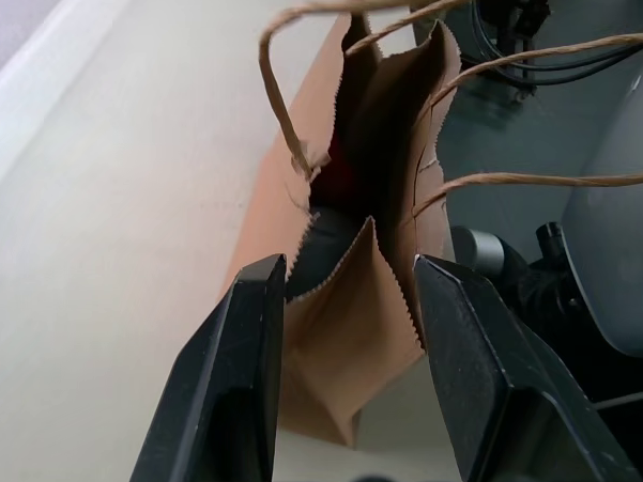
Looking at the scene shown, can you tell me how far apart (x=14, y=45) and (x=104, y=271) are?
241 millimetres

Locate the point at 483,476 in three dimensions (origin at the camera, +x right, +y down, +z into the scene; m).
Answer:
(0.026, 0.038, 0.067)

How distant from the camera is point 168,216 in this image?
289 mm

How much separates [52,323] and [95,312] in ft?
0.075

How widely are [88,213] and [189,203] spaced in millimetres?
66

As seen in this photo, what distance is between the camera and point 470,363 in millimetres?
68

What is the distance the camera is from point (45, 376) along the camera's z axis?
219 mm

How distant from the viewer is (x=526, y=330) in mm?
68

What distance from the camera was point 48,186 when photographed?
0.930 feet

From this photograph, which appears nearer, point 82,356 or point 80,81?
point 82,356

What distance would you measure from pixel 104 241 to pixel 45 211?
4.6 centimetres

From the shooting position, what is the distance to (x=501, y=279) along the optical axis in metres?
0.420

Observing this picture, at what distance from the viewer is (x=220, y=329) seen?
0.068 meters

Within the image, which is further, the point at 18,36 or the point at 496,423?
the point at 18,36

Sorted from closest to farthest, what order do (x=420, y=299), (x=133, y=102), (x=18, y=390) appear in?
1. (x=420, y=299)
2. (x=18, y=390)
3. (x=133, y=102)

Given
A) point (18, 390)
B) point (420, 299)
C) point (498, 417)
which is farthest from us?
point (18, 390)

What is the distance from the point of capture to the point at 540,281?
36.5 centimetres

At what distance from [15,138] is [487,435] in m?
0.358

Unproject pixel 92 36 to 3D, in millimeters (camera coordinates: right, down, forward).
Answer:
(-207, -185, 375)

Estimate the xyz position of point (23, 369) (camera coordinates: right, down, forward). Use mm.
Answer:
(-160, 69, 219)

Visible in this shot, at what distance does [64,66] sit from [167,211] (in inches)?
6.91

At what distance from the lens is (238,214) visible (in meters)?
0.300
